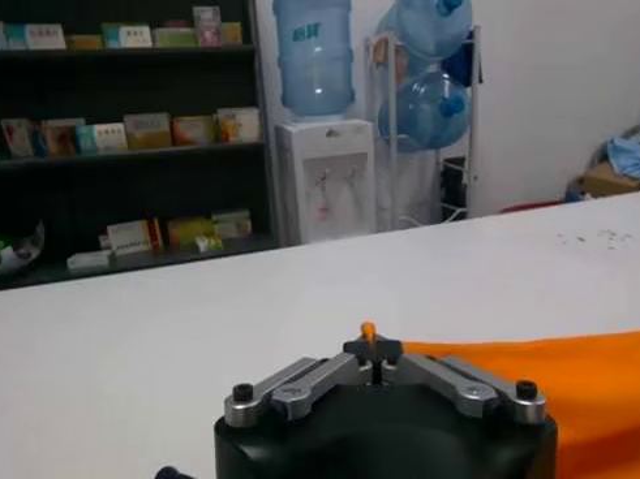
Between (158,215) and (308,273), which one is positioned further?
(158,215)

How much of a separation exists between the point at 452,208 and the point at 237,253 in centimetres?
95.4

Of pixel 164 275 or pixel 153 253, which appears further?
pixel 153 253

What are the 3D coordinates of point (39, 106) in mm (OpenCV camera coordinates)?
(-959, -457, 1534)

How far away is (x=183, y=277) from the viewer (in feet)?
1.84

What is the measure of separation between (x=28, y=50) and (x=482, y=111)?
1.74 meters

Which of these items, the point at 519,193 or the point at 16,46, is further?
the point at 519,193

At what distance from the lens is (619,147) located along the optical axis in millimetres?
2046

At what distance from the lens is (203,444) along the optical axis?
11.83 inches

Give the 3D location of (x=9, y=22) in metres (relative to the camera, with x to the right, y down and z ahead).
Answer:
(-0.986, -0.690, 1.439)

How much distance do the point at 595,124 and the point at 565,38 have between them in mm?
478

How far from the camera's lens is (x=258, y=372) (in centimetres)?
36.9

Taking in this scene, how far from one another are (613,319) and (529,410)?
323 millimetres

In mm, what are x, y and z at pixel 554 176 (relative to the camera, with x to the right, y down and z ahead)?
(1231, -331, 2177)

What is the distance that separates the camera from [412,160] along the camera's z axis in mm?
1951

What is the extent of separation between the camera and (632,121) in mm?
2188

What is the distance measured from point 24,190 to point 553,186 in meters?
2.37

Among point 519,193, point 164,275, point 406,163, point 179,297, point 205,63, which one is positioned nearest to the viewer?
point 179,297

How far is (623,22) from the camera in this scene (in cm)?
199.8

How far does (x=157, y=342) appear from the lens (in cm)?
42.7

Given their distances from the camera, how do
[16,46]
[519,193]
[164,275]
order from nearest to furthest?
[164,275] < [16,46] < [519,193]

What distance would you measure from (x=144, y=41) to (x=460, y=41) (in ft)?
3.45

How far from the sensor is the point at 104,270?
149.5 cm
